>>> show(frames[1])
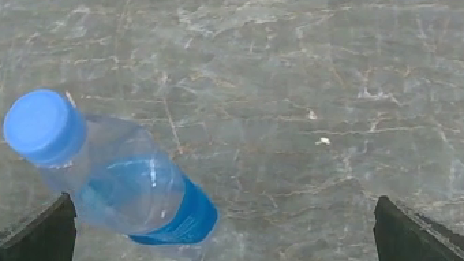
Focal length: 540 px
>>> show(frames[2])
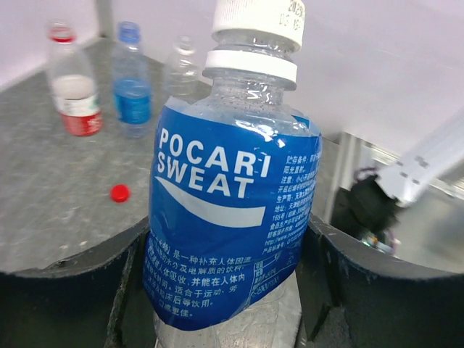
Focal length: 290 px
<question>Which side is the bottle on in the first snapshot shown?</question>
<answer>Left.</answer>
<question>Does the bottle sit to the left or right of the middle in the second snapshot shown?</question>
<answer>Left.</answer>
